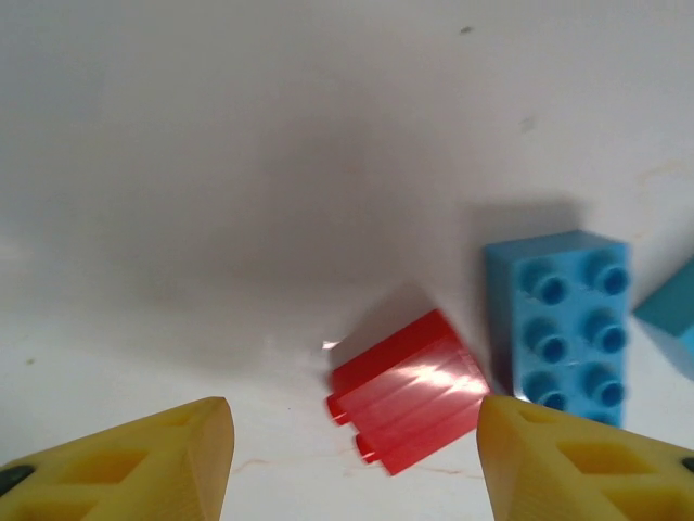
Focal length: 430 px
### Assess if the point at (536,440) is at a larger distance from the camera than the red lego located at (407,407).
Nope

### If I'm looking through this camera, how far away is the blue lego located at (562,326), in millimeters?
111 millimeters

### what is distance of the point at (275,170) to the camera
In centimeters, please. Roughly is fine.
11 centimeters

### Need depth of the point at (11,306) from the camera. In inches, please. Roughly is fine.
5 inches

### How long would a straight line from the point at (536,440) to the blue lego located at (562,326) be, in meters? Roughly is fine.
0.05 meters

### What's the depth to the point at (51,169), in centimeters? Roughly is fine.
11 centimeters

